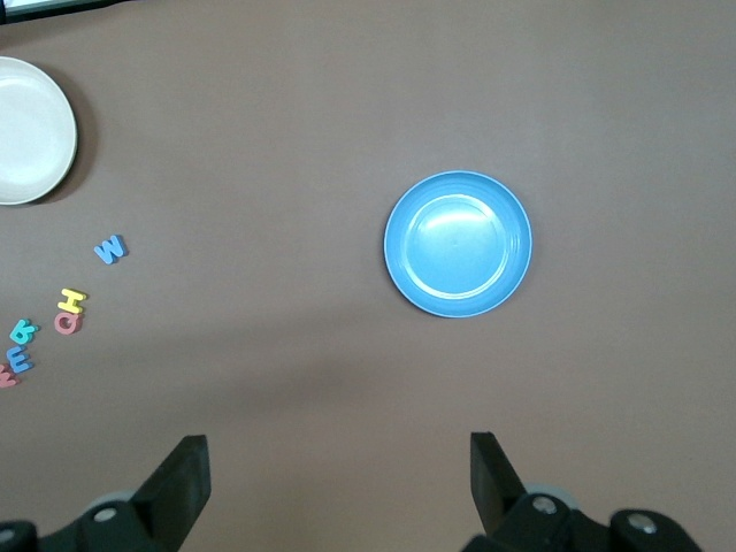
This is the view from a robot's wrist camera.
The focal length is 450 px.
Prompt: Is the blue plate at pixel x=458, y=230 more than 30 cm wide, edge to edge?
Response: No

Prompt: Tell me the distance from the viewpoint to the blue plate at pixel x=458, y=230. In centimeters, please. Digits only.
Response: 61.5

